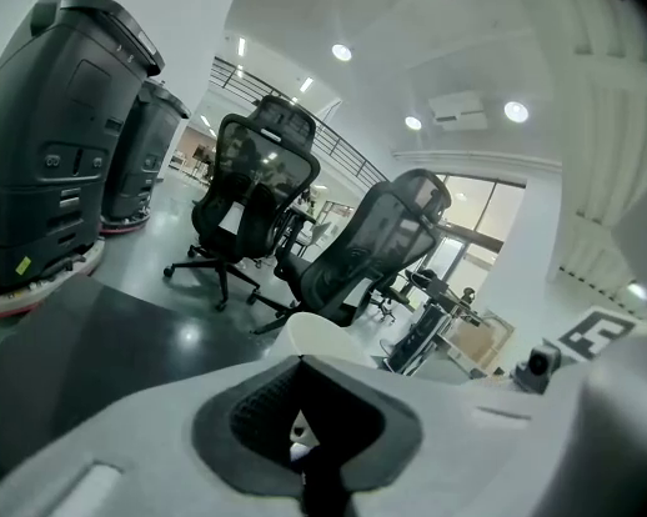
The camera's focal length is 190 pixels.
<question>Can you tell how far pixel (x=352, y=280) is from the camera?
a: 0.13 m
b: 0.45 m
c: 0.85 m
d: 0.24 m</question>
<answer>c</answer>
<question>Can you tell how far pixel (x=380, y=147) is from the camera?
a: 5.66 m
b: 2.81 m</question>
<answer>a</answer>
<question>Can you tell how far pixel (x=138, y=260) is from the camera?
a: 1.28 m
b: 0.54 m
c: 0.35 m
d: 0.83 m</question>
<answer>d</answer>
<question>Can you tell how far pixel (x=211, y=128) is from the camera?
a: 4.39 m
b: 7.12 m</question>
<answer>a</answer>
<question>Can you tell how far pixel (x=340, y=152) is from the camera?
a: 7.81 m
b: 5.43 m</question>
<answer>b</answer>
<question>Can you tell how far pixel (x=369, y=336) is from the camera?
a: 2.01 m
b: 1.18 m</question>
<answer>a</answer>
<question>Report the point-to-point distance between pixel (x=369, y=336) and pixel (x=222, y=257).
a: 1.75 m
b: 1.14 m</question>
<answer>a</answer>
